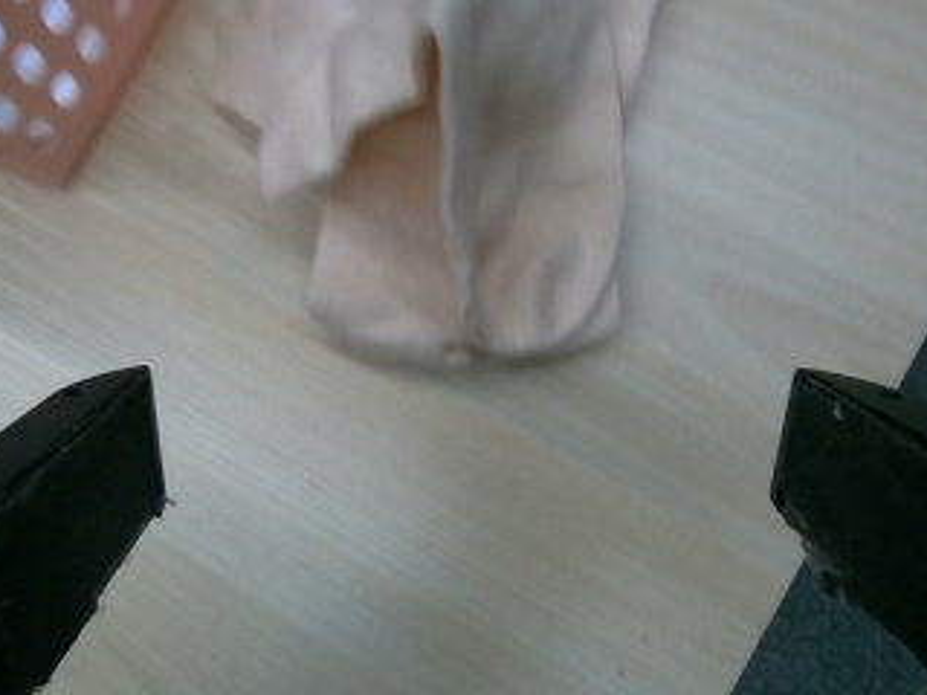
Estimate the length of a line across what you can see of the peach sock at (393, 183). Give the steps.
Real size ≈ 10.7 cm
Endpoints: (262, 183), (624, 183)
Size in pixels = 624 − 262 = 362 px
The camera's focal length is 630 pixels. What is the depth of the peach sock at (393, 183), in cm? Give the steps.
Distance = focal length × real size / size in pixels = 630 × 10.7 / 362 = 18.6 cm
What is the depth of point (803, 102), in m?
0.177
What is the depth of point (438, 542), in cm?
18.3
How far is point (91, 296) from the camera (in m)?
0.199
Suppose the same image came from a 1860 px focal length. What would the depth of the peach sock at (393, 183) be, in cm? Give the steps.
Distance = focal length × real size / size in pixels = 1860 × 10.7 / 362 = 55.0 cm
